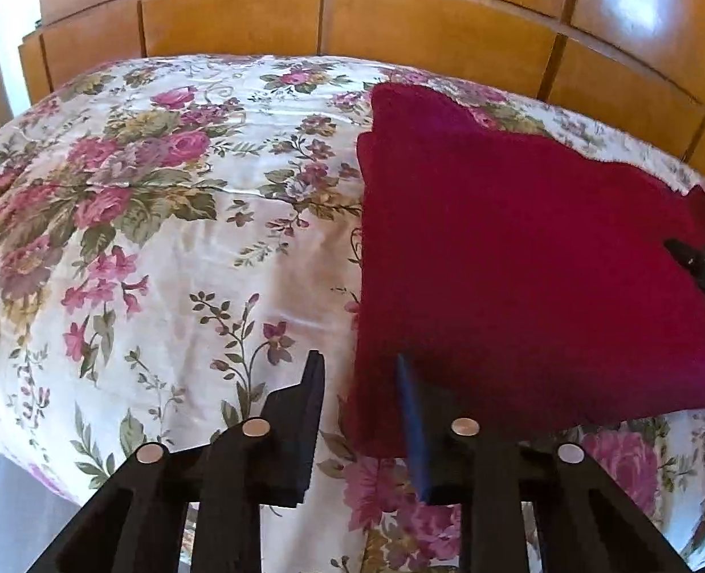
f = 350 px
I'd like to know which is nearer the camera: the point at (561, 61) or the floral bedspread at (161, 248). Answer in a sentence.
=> The floral bedspread at (161, 248) is nearer.
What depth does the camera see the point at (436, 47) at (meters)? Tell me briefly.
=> 0.465 m from the camera.
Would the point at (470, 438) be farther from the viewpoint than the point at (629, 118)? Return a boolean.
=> false
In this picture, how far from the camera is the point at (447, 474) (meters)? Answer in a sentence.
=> That's 0.066 m.
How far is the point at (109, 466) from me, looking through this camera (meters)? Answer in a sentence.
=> The depth is 0.113 m.
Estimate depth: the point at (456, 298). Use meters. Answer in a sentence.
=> I'd say 0.138 m.
